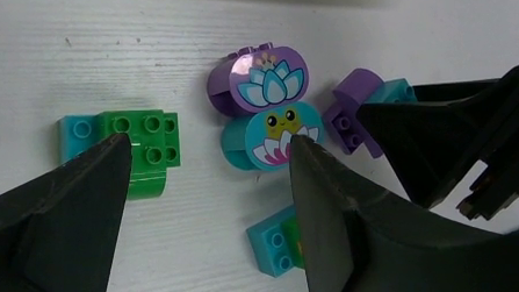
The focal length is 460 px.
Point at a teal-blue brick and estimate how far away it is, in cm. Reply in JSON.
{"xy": [266, 235], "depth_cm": 29.5}
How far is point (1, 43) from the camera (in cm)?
25.1
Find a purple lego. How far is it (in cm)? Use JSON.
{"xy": [260, 78], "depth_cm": 29.2}
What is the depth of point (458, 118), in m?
0.24
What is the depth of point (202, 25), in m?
0.31
